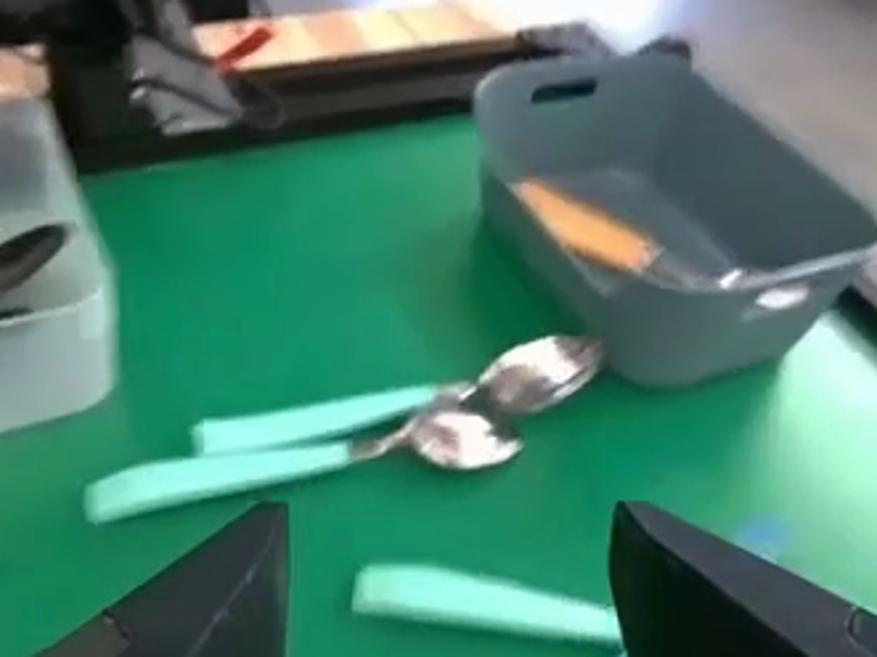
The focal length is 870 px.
Which side, right or left, should the arm veer to avoid clipping the light-blue handle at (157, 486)?
=> Right
Is the light-blue handle lost if only the right half of the frame is kept?
=> Yes
